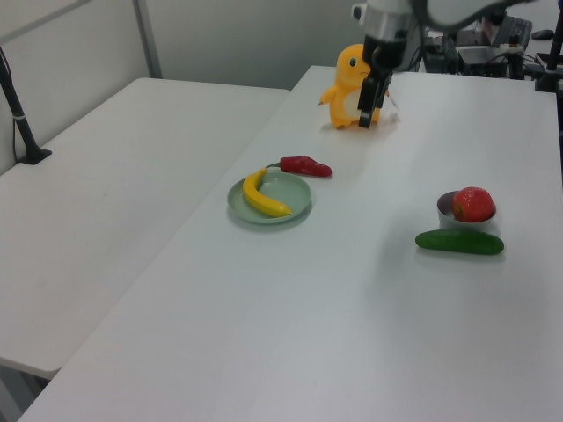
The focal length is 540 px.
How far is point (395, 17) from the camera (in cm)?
90.1
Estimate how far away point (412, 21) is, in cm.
92.0
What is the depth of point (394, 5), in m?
0.891
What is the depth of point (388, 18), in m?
0.904
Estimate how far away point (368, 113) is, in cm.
100.6
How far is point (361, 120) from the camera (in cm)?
102.0
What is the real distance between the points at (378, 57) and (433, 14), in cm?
16.6
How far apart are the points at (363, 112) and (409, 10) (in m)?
0.196
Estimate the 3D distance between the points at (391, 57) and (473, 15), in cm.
18.3
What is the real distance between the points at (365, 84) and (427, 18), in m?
0.179
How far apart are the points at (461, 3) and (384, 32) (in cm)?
16.4
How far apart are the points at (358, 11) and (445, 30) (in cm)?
21.2
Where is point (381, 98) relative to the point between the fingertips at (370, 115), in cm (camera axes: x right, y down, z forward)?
2.4, -3.7, 1.8
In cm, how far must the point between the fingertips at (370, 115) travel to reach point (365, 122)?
5.8
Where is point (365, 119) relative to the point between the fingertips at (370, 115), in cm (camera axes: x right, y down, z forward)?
-1.9, 1.6, -5.5
